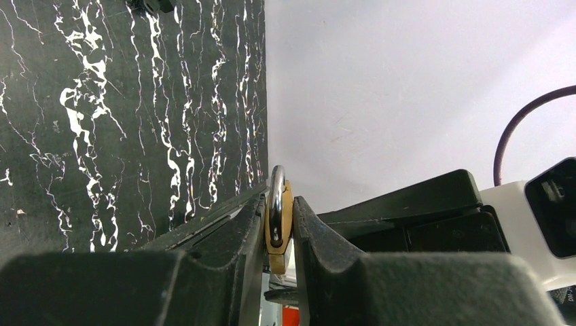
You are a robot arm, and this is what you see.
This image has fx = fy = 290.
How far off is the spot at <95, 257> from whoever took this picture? It's roughly 1.3 in from the lens.
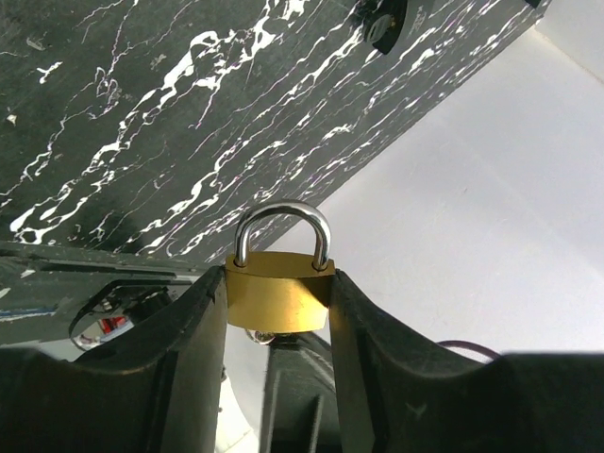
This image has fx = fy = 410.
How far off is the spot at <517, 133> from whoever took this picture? It's roughly 29.7 in from the lens.
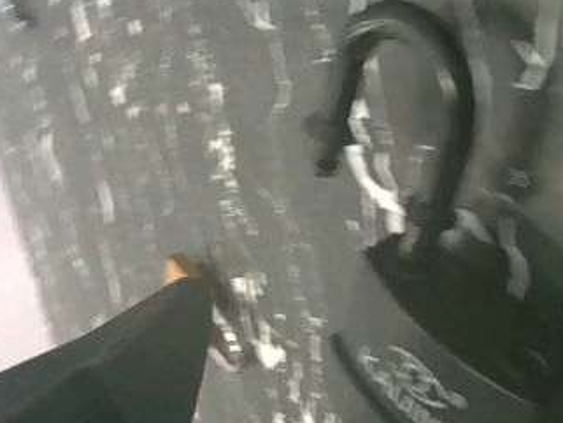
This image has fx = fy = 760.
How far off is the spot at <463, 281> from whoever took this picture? It's roughly 6.7 in from the lens.
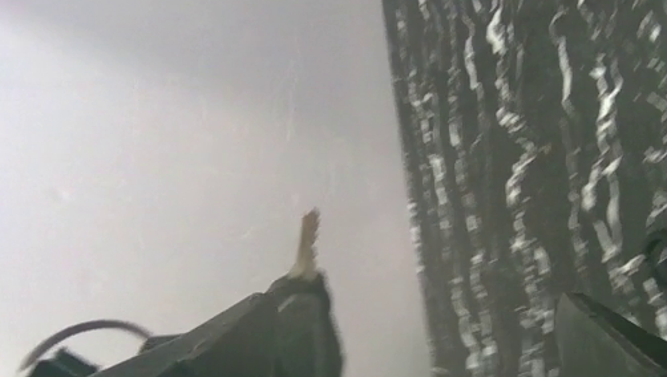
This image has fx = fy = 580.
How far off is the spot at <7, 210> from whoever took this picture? It's roughly 27.9 in from the lens.
